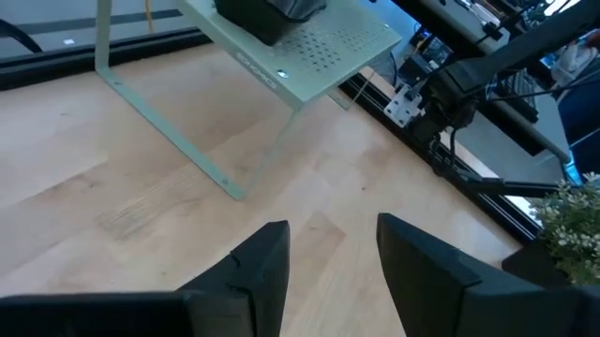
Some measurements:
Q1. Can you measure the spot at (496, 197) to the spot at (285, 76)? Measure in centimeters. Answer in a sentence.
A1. From the spot at (496, 197) to the spot at (285, 76) it is 52.9 centimeters.

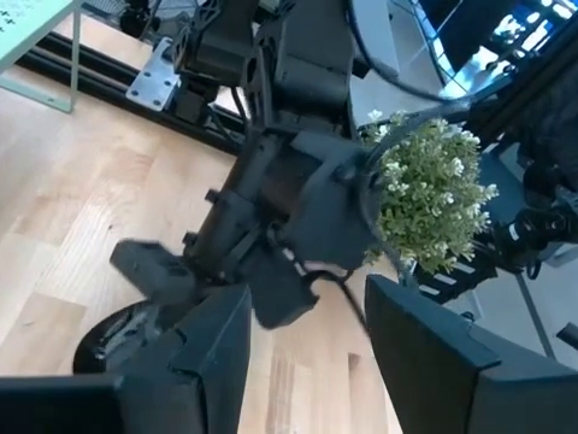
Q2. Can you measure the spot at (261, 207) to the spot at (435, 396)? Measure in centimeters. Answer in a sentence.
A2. From the spot at (261, 207) to the spot at (435, 396) it is 19.9 centimeters.

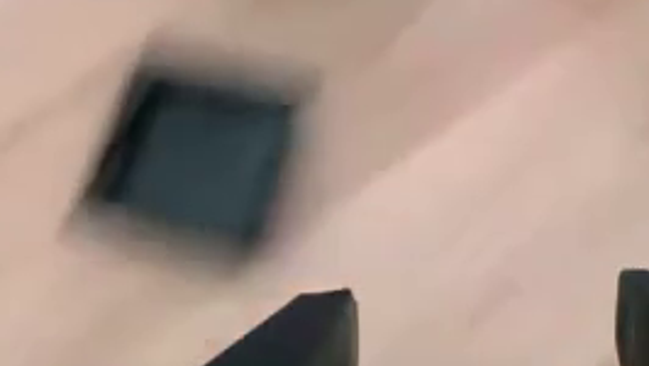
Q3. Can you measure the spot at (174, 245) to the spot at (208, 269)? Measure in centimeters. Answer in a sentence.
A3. From the spot at (174, 245) to the spot at (208, 269) it is 1.4 centimeters.

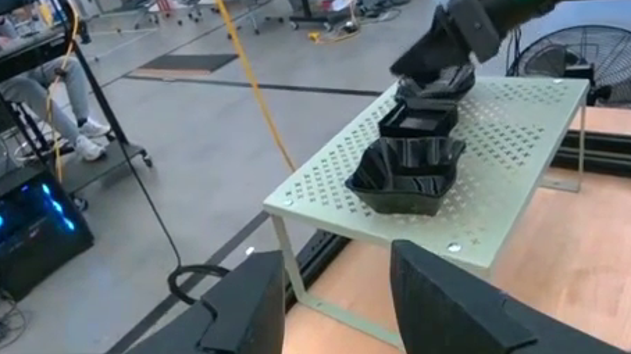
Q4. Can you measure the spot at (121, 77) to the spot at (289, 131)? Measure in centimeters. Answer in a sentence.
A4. From the spot at (121, 77) to the spot at (289, 131) it is 311.6 centimeters.

